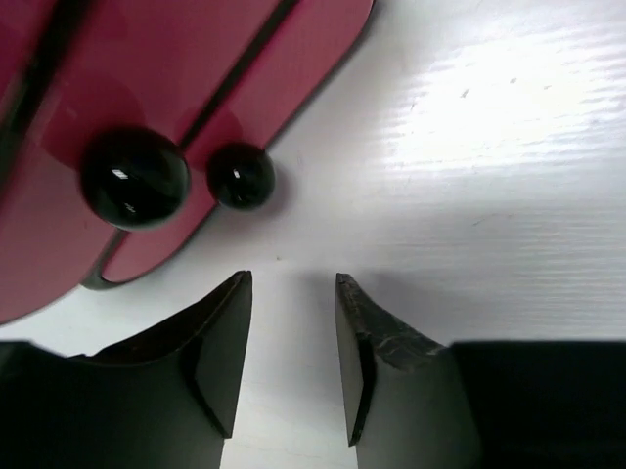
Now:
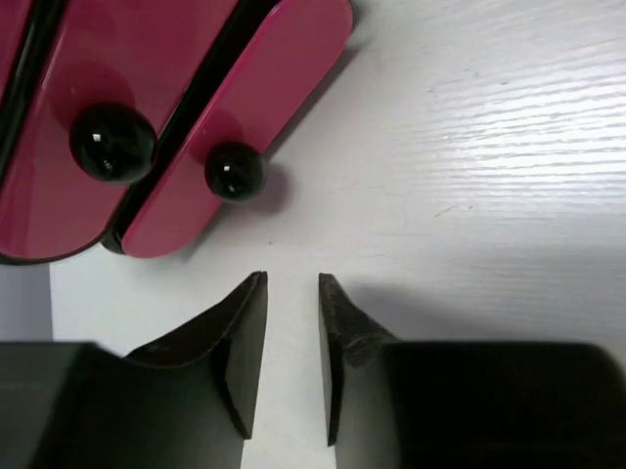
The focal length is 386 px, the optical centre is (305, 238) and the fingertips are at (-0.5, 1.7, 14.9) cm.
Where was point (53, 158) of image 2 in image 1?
[47, 203]
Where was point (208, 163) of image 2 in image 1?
[214, 174]
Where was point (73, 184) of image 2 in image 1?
[62, 225]
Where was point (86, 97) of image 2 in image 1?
[93, 123]
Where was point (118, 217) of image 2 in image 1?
[107, 250]
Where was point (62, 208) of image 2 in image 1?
[43, 255]
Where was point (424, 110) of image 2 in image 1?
[458, 115]
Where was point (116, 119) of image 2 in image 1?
[140, 149]
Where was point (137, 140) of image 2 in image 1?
[169, 172]
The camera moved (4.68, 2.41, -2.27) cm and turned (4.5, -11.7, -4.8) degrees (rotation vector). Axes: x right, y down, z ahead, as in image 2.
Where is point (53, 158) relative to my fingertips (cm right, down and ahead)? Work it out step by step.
Match in image 1: (47, 203)
Lens distortion: small
Without the rotation = (47, 203) rotated by (-4.5, 11.7, 4.8) degrees = (152, 219)
Parallax in x = 152 − 53 = 99 px
Pixels from centre = 152 − 305 = -153 px
Depth = (focal length × move right − pixels from centre × move ahead) ÷ parallax = (386 × 4.68 − (-153) × (-2.27)) ÷ 99 = (1806.48 − 347.31) ÷ 99 = 1459.17 ÷ 99 = 14.7 cm
Right of the camera ≈ -9.8 cm
Down from the camera ≈ -3.1 cm
From the fingertips = (right, down, depth) − fingertips = (-9.8, -3.1, 14.7) − (-0.5, 1.7, 14.9) = (-9.3, -4.8, -0.2) cm
Would closing now pinch that exact spot? no
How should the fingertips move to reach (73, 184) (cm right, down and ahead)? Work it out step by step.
Match in image 1: (62, 225)
Lens distortion: small
Without the rotation = (62, 225) rotated by (-4.5, 11.7, 4.8) degrees = (161, 240)
Parallax in x = 161 − 73 = 88 px
Pixels from centre = 161 − 305 = -144 px
Depth = (focal length × move right − pixels from centre × move ahead) ÷ parallax = (386 × 4.68 − (-144) × (-2.27)) ÷ 88 = (1806.48 − 326.88) ÷ 88 = 1479.6 ÷ 88 = 16.8 cm
Right of the camera = (x − centre x) × depth ÷ focal length = (73 − 305) × 16.8 ÷ 386 = -10.1 cm
Down from the camera = (y − centre y) × depth ÷ focal length = (184 − 238) × 16.8 ÷ 386 = -2.4 cm
From the fingertips = (right, down, depth) − fingertips = (-10.1, -2.4, 16.8) − (-0.5, 1.7, 14.9) = (-9.6, -4.1, 1.9) cm
Would closing now pinch that exact spot? no
